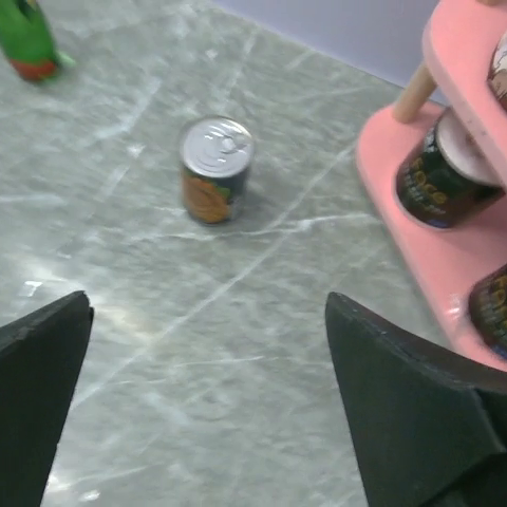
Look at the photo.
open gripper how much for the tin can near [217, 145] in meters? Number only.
0.068
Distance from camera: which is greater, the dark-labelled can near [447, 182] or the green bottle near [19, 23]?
green bottle
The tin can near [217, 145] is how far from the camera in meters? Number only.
0.412
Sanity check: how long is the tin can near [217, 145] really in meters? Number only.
0.120
